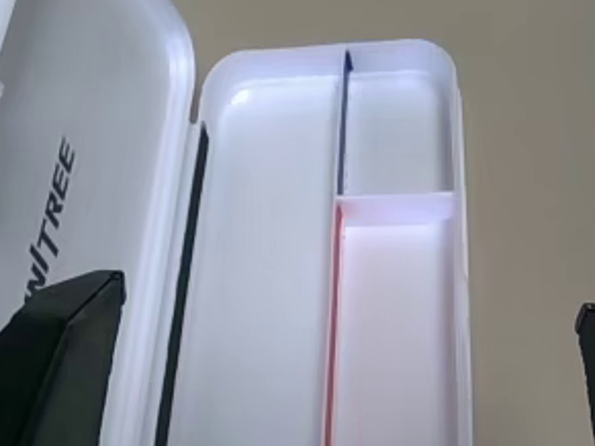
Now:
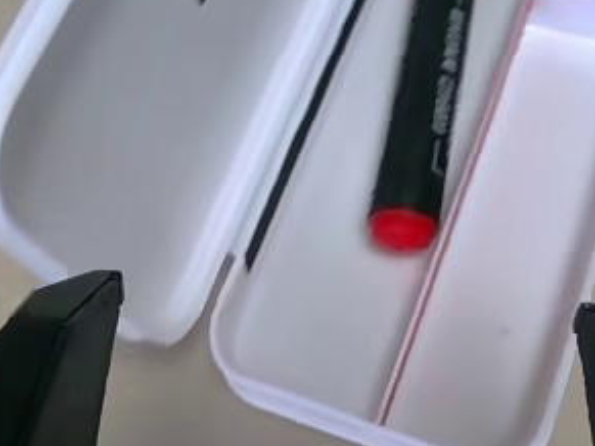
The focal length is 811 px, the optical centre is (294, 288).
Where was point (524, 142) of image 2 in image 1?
[372, 342]
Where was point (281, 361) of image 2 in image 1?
out of view
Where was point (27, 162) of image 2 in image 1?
out of view
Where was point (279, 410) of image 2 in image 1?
out of view
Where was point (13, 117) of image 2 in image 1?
out of view
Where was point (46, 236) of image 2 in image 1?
out of view
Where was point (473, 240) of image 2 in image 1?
out of view
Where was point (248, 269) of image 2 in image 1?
out of view
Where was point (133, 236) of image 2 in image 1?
out of view
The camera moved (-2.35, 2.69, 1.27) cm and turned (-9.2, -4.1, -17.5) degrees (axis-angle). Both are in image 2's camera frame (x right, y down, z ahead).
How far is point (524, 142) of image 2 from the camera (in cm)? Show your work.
In image 1: (372, 342)
Lens distortion: small
Without the rotation = (372, 342) rotated by (9.2, 4.1, 17.5) degrees = (430, 243)
Disparity in y = 243 - 142 = 101 px
Pixels from centre = 243 - 288 = -45 px
Depth = (focal length × move down - pixels from centre × move ahead) / disparity = (811 × 2.69 - (-45) × 1.27) / 101 = (2181.59 - (-57.15)) / 101 = 2238.74 / 101 = 22.2 cm
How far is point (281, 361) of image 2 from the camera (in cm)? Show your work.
In image 1: out of view, so can't triangulate
Depth by eye ≈ 20.5 cm
